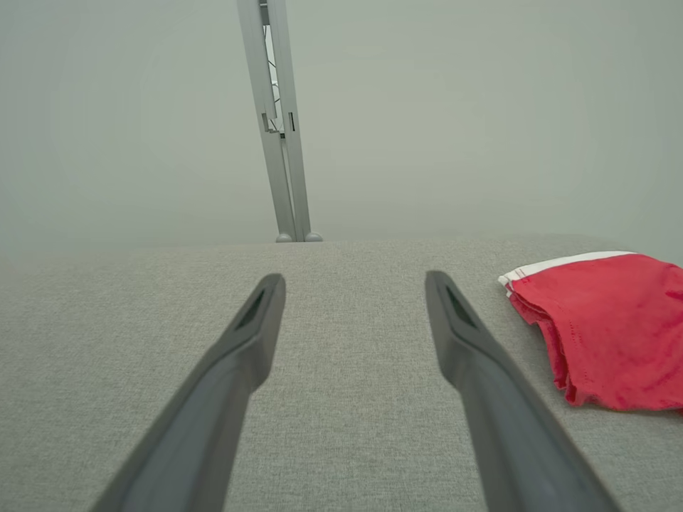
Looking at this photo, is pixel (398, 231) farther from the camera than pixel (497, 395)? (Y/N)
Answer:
Y
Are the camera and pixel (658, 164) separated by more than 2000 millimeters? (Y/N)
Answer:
N
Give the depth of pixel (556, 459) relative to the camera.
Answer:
roughly 57 millimeters
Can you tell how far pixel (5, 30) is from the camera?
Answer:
roughly 633 millimeters
